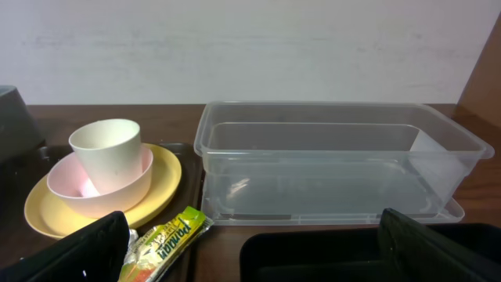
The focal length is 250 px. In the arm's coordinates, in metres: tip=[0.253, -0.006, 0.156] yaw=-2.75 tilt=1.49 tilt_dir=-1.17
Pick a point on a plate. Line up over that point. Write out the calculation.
Plate: at (51, 218)
Spot straight below the gripper: below the picture
Gap right in the picture ≈ -0.235 m
Gap up in the picture ≈ 0.144 m
Picture right, in the arm's axes = (cos(yaw), sin(yaw)) = (cos(-2.75), sin(-2.75)) = (-0.924, -0.382)
Picture up, in the arm's axes = (-sin(yaw), cos(yaw)) = (0.382, -0.924)
Move = gap right × picture right + gap up × picture up = -0.235 × (-0.924, -0.382) + 0.144 × (0.382, -0.924) = (0.272, -0.043) m
Goal = tip + move = (0.253, -0.006) + (0.272, -0.043) = (0.525, -0.049) m
Length of the move = √(0.272² + (-0.043)²) = 0.275 m
Lined up already (within 0.02 m)? 0.275 ≥ 0.02, so no
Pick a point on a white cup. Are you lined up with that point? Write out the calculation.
White cup: at (110, 159)
Spot straight below the gripper: below the picture
Gap right in the picture ≈ -0.161 m
Gap up in the picture ≈ 0.174 m
Picture right, in the arm's axes = (cos(yaw), sin(yaw)) = (cos(-2.75), sin(-2.75)) = (-0.924, -0.382)
Picture up, in the arm's axes = (-sin(yaw), cos(yaw)) = (0.382, -0.924)
Move = gap right × picture right + gap up × picture up = -0.161 × (-0.924, -0.382) + 0.174 × (0.382, -0.924) = (0.215, -0.099) m
Goal = tip + move = (0.253, -0.006) + (0.215, -0.099) = (0.468, -0.105) m
Length of the move = √(0.215² + (-0.099)²) = 0.237 m
Lined up (within 0.02 m)? 0.237 ≥ 0.02, so no
